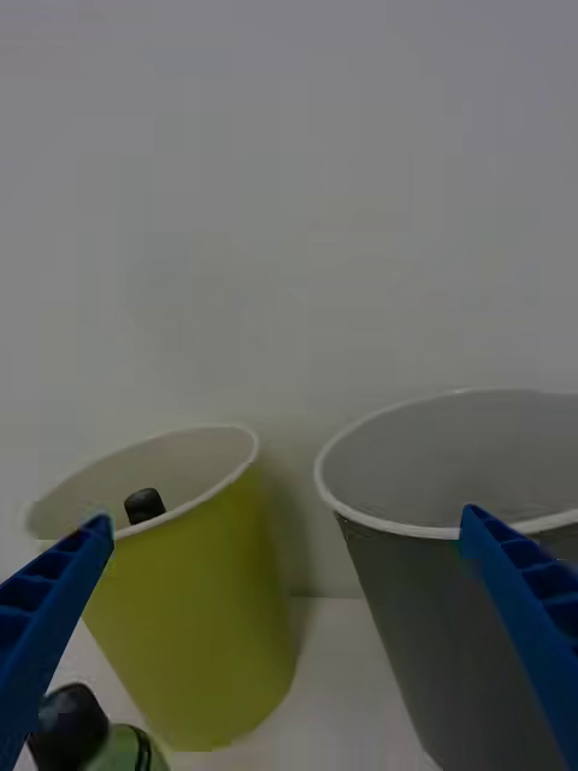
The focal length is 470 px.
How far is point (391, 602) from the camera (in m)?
0.280
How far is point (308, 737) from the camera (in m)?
0.386
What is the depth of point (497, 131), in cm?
32.7
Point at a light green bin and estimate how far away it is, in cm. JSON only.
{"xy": [199, 604], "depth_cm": 35.0}
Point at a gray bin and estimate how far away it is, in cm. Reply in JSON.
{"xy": [444, 625], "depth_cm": 25.7}
